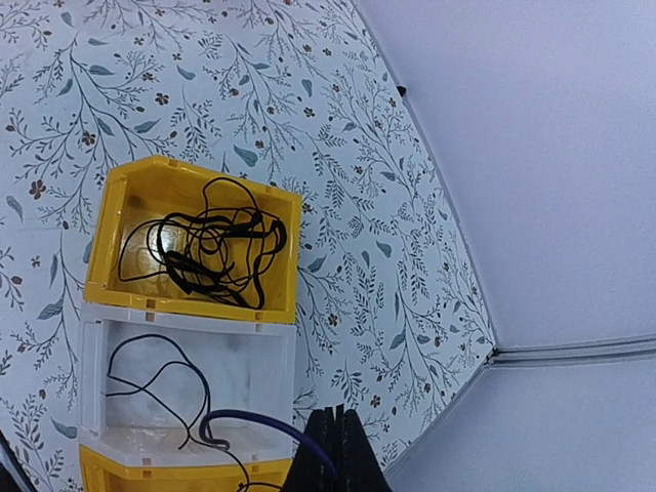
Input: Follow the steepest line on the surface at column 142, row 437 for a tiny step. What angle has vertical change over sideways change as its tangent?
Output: about 89 degrees
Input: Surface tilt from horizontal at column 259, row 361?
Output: about 87 degrees
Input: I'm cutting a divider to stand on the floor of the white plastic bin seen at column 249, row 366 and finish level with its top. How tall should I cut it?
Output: about 8 cm
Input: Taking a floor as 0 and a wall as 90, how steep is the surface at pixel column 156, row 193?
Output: about 85 degrees
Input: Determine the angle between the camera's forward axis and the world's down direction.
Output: about 37 degrees
